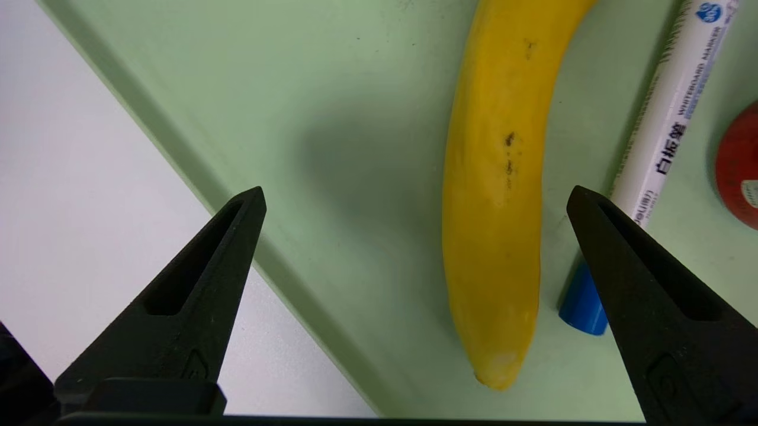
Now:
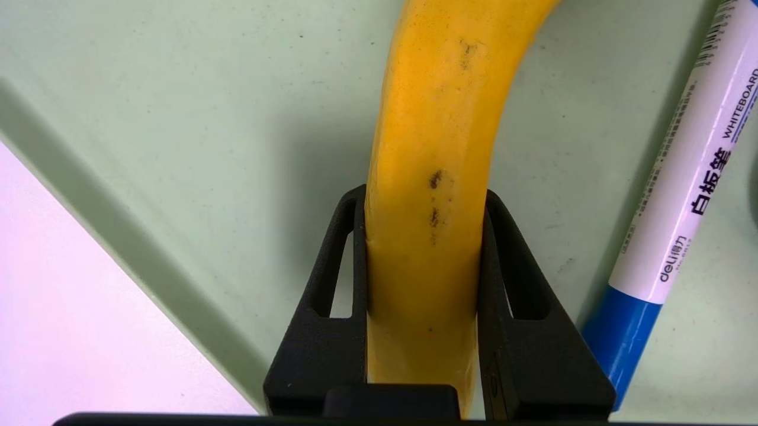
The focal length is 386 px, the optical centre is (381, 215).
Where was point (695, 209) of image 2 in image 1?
[659, 169]
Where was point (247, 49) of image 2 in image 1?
[316, 47]
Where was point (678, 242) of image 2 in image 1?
[647, 195]
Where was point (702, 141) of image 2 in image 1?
[663, 116]
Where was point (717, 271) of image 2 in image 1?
[683, 227]
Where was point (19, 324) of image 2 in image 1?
[118, 263]
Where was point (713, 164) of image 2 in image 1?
[671, 135]
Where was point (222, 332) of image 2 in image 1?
[282, 271]
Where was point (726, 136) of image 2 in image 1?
[680, 113]
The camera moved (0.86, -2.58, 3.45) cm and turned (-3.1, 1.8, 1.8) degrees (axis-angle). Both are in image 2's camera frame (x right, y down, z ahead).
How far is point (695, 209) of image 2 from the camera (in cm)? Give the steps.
Match in image 1: (659, 169)
Lens distortion: small
Corrected for the turn = (659, 169) rotated by (3.1, -1.8, -1.8) degrees = (641, 140)
Disparity in y = 140 - 209 = -69 px
Pixels from centre = 140 - 215 = -75 px
Depth = (focal length * move down - pixels from centre * move ahead) / disparity = (386 * (-2.58) - (-75) * 3.45) / (-69) = (-995.88 - (-258.75)) / (-69) = -737.13 / (-69) = 10.7 cm
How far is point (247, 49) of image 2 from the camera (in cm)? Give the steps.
Match in image 1: (316, 47)
Lens distortion: small
Corrected for the turn = (316, 47) rotated by (3.1, -1.8, -1.8) degrees = (296, 23)
Disparity in x = 296 - 247 = 49 px
Pixels from centre = 296 - 381 = -85 px
Depth = (focal length * move right - pixels from centre * move ahead) / disparity = (386 * 0.86 - (-85) * 3.45) / 49 = (331.96 - (-293.25)) / 49 = 625.21 / 49 = 12.8 cm
